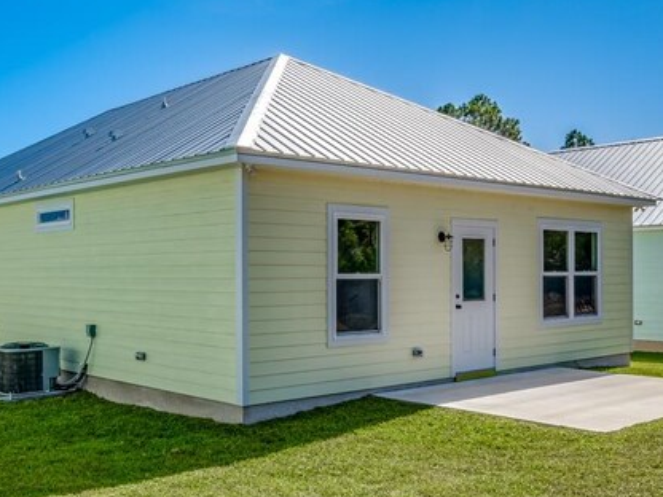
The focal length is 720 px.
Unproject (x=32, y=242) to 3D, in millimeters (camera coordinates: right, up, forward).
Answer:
(-4390, 83, 10213)

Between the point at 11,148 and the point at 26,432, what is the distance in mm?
11247

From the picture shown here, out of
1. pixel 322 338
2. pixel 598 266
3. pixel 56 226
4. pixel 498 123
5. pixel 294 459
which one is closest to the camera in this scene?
pixel 294 459

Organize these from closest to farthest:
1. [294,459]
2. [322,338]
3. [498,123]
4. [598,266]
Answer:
[294,459] → [322,338] → [598,266] → [498,123]

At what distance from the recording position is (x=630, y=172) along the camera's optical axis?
1737 cm

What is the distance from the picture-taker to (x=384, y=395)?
8208 mm

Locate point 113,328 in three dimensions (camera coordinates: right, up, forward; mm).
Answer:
(-2699, -999, 8681)

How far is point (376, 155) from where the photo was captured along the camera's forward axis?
822 cm

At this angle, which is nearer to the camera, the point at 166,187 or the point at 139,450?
the point at 139,450

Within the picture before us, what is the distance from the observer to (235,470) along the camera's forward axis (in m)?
5.55

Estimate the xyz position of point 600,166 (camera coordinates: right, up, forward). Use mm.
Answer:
(6702, 2051, 18576)

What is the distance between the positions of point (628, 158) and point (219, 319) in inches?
555

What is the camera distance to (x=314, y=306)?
7.58m

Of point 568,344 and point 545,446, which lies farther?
point 568,344

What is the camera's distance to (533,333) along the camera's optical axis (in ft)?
34.3

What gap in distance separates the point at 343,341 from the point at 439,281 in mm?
1802

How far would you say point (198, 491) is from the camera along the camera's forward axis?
198 inches

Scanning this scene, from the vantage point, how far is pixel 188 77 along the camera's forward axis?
548 inches

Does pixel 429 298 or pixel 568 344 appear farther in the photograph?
pixel 568 344

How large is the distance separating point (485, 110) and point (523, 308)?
2771cm

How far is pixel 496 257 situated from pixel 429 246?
4.44ft

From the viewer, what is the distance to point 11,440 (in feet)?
21.7

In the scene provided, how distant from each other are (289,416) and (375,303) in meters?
1.74
